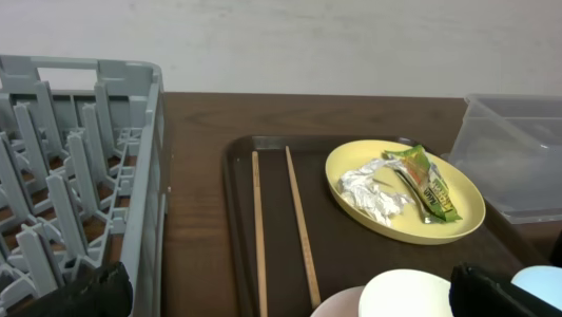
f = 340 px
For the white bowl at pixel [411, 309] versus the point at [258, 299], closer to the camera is the white bowl at pixel [411, 309].
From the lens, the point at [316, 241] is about 13.1 in away.
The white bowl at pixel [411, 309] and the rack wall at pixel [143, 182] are 7.1 in apart.
